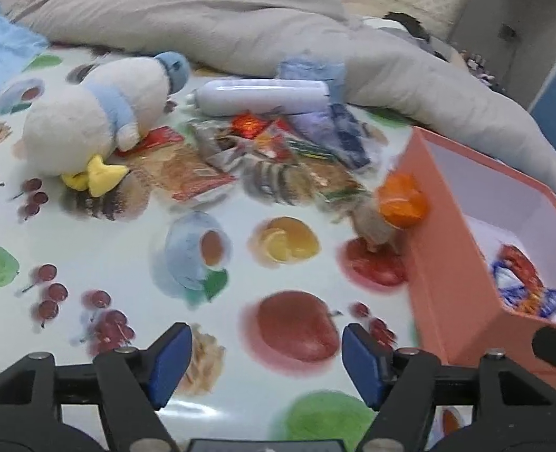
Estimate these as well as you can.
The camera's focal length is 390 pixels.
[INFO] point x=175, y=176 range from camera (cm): 47
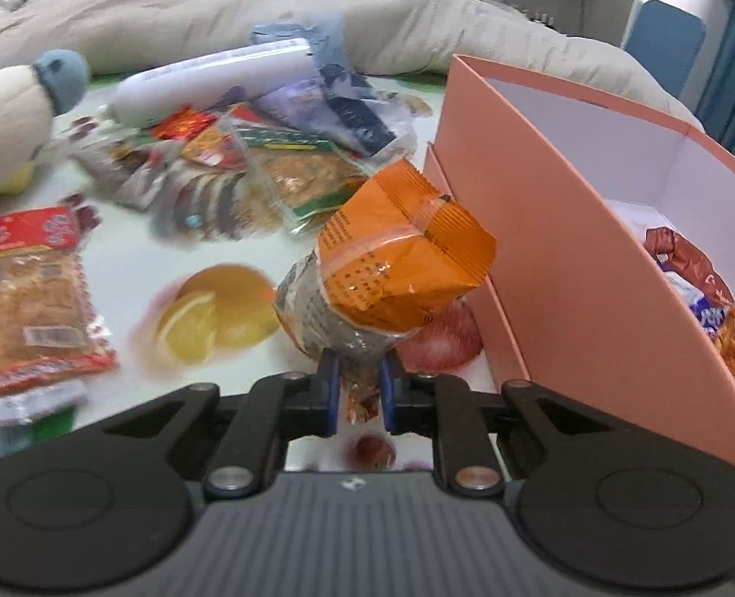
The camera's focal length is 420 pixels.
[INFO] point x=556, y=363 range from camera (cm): 17
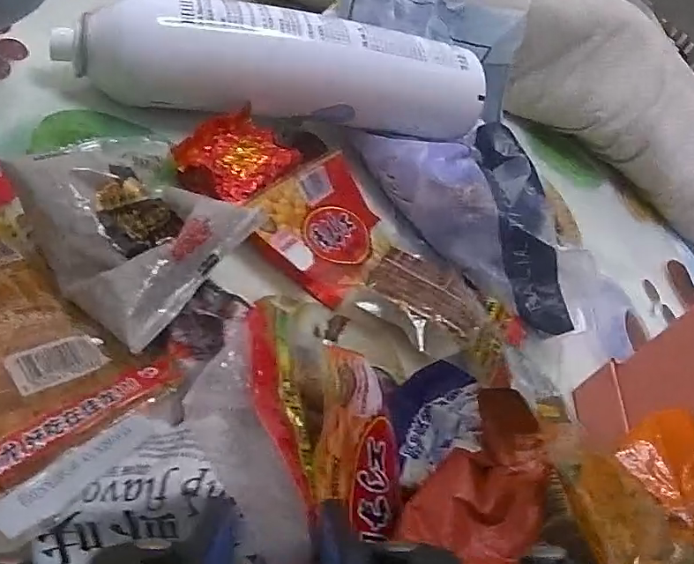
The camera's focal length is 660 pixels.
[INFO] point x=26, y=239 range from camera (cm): 23
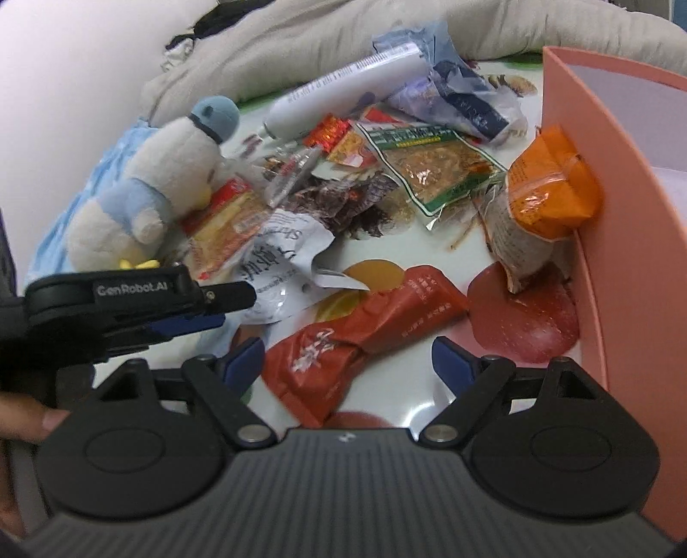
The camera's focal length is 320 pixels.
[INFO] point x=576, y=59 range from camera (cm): 18
